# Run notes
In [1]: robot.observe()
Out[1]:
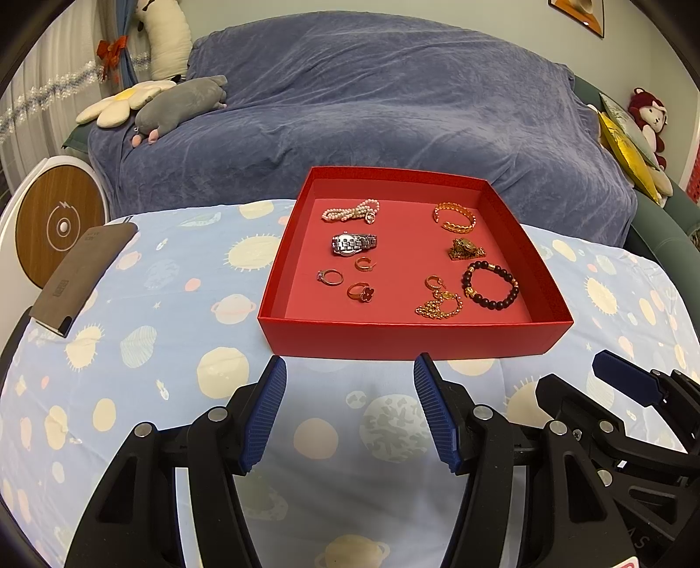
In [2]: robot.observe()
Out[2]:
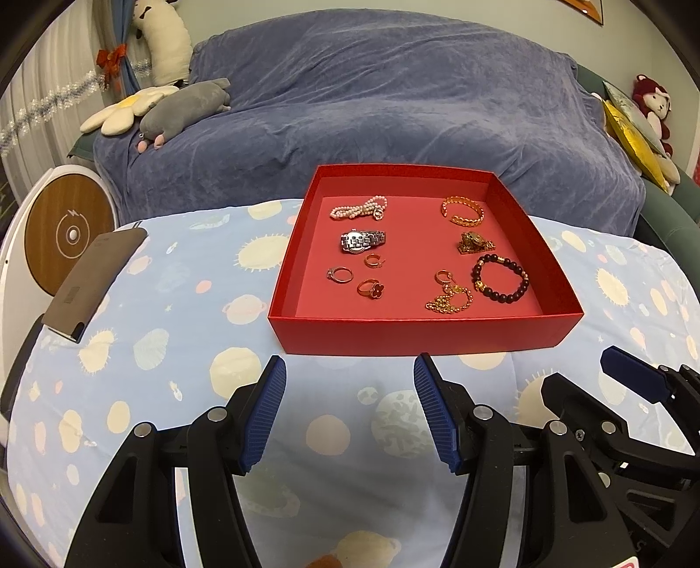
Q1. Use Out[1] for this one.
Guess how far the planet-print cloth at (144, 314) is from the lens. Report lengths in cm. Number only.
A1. 22.1

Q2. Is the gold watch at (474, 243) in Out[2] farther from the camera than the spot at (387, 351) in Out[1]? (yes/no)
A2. yes

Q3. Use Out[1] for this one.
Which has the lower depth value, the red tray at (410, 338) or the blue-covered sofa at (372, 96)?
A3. red tray

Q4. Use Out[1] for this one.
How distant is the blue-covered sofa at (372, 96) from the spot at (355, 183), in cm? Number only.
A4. 77.5

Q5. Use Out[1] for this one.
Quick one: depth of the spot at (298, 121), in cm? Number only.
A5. 68.0

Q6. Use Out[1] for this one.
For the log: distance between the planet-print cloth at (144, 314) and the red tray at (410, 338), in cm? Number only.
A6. 25.9

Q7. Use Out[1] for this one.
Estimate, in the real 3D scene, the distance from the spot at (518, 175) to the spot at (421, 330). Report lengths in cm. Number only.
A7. 77.3

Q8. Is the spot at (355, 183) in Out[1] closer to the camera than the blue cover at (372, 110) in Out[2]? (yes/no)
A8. yes

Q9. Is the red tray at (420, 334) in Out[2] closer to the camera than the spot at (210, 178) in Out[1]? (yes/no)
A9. yes

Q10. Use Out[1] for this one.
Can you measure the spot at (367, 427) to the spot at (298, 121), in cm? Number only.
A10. 81.0

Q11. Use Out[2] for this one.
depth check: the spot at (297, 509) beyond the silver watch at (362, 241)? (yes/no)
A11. no

